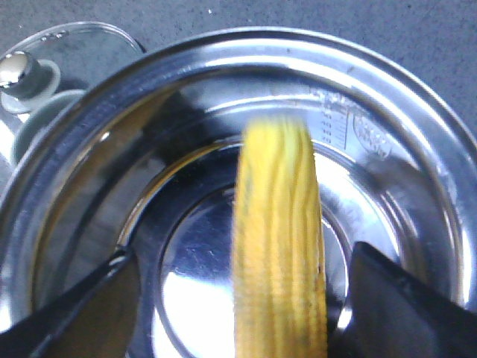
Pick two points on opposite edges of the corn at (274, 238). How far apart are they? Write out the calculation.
Actual size ≈ 3.9 cm
Opposite edges: (233, 240), (321, 237)
Size in the image = √((321 - 233)² + (240 - 237)²) = 88 px
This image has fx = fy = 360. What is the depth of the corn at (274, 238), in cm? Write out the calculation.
Depth = focal length · actual size / size in the image = 360 · 3.9 / 88 = 16.0 cm
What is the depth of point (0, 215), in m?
0.18
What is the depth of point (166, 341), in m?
0.23
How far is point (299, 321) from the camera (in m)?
0.14
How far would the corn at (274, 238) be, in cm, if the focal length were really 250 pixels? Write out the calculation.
Depth = focal length · actual size / size in the image = 250 · 3.9 / 88 = 11.1 cm
